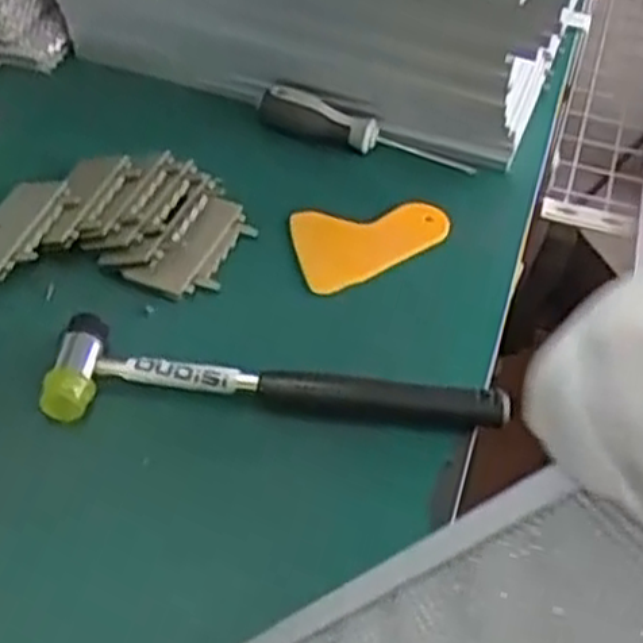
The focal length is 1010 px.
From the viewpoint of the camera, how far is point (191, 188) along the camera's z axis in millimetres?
624

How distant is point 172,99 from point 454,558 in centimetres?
50.3

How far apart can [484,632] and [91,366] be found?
12.16 inches

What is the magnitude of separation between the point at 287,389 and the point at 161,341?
0.09 meters

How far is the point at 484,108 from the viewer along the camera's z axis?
0.65 metres

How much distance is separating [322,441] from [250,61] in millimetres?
298

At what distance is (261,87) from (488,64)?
17.8 centimetres

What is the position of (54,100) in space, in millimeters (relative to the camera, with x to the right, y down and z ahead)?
(-196, -163, 736)

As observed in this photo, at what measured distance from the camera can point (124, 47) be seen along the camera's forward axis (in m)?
0.74

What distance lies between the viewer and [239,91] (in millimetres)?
732

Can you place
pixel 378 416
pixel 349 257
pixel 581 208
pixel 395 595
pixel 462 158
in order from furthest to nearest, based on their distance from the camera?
1. pixel 581 208
2. pixel 462 158
3. pixel 349 257
4. pixel 378 416
5. pixel 395 595

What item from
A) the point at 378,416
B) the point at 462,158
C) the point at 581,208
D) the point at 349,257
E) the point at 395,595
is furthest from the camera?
the point at 581,208

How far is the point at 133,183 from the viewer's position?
0.63 meters

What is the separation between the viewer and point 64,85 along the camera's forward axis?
73.8cm

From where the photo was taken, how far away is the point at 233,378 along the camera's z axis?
538 millimetres

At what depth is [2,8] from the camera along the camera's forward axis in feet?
2.30

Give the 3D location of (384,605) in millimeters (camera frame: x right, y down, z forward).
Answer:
(20, 91, 326)

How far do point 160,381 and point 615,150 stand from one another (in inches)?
27.44

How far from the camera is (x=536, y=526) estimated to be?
28.2cm

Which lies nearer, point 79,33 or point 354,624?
point 354,624

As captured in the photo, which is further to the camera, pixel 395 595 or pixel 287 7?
pixel 287 7

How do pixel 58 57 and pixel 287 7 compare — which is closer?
pixel 287 7

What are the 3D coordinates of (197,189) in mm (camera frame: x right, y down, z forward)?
(-77, -82, 625)
